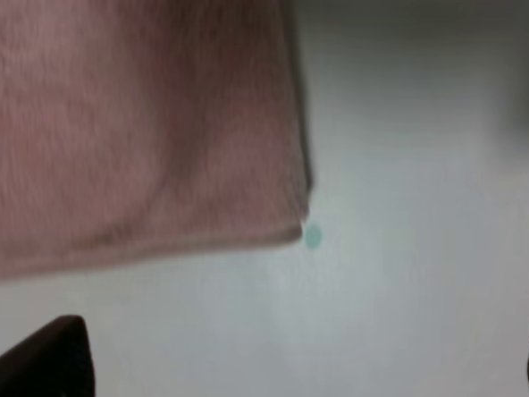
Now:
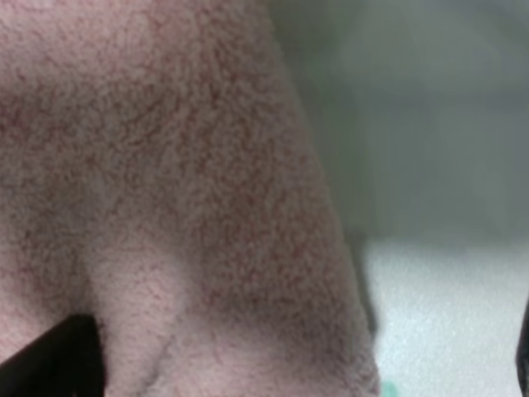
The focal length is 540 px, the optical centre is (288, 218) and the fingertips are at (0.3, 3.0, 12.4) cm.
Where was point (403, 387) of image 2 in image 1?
[327, 232]
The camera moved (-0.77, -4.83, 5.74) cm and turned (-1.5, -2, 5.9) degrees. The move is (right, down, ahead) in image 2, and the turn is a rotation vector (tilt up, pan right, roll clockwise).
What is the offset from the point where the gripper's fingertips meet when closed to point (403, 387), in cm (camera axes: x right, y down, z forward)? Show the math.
Match in image 1: (327, 232)
Lens distortion: small
With the camera's turn undone = (327, 232) rotated by (1.5, 2, -5.9) degrees = (346, 213)
Parallax in y = 213 - 387 = -174 px
Pixels from centre = 213 - 218 = -5 px
Depth = (focal length * move down - pixels from centre * move ahead) / parallax = (540 * (-4.83) - (-5) * 5.74) / (-174) = (-2608.2 - (-28.7)) / (-174) = -2579.5 / (-174) = 14.8 cm
Right of the camera = (x - centre x) * depth / focal length = (403 - 288) * 14.8 / 540 = 3.2 cm
Down from the camera = (y - centre y) * depth / focal length = (387 - 218) * 14.8 / 540 = 4.6 cm
From the fingertips = (right, down, depth) - fingertips = (3.2, 4.6, 14.8) - (0.3, 3.0, 12.4) = (2.9, 1.6, 2.4) cm
Between the fingers? no
